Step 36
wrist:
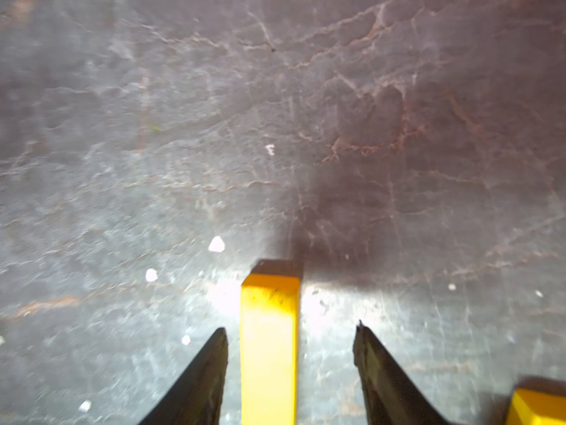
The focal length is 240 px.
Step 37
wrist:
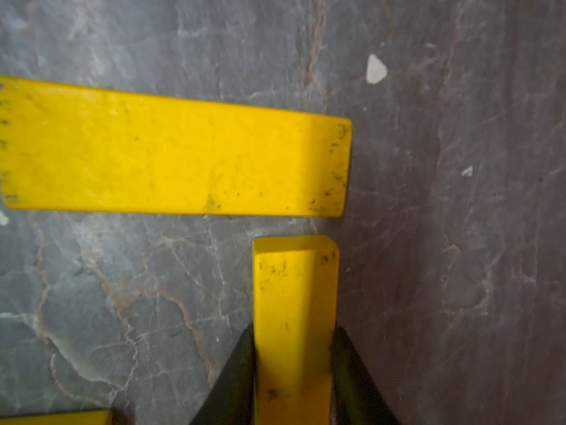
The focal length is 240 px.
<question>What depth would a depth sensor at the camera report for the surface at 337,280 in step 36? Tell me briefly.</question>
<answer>Roughly 0.131 metres.</answer>
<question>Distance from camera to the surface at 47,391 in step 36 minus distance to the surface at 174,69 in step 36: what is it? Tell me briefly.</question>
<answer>Roughly 0.053 metres farther from the camera.</answer>
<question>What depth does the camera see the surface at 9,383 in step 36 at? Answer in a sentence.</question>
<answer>That's 0.189 metres.</answer>
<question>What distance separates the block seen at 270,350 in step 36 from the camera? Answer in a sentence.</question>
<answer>It's 0.126 metres away.</answer>
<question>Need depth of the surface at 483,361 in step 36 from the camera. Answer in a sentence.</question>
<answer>I'd say 0.122 metres.</answer>
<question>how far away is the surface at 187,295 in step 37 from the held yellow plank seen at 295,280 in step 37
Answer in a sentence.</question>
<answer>My estimate is 0.042 metres.</answer>
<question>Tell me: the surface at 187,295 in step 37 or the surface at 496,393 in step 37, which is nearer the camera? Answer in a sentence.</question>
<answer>The surface at 187,295 in step 37 sits closer.</answer>
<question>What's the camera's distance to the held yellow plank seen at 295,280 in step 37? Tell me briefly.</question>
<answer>Roughly 0.083 metres from the viewpoint.</answer>
